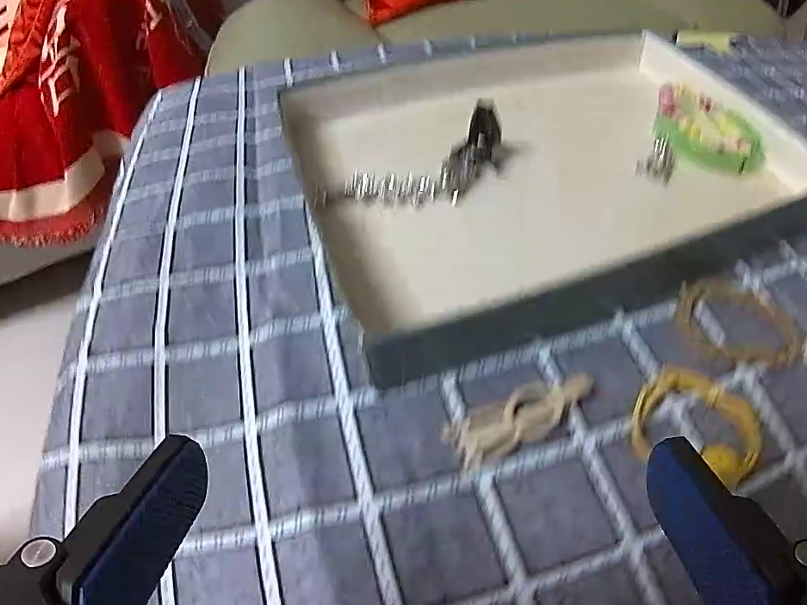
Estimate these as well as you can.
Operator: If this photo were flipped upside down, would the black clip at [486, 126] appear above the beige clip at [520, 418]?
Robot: no
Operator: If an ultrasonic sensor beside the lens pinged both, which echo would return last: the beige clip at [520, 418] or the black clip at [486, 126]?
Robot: the black clip
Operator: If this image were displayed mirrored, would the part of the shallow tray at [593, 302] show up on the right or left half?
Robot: left
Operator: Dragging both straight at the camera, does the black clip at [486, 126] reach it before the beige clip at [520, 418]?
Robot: no
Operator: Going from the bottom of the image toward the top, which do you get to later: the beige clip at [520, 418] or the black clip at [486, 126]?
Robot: the black clip
